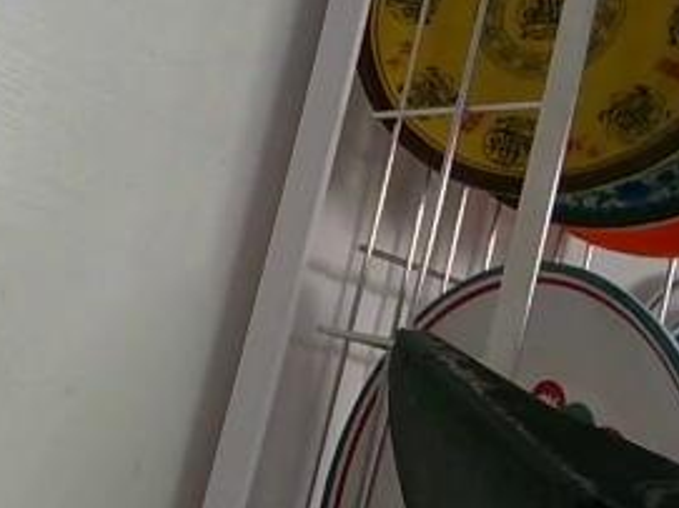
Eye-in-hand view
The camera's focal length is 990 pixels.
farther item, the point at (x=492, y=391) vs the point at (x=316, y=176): The point at (x=316, y=176)
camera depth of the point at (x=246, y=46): 42.1 cm
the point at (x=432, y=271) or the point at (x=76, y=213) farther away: The point at (x=432, y=271)
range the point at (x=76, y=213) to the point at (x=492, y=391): 27.7 cm
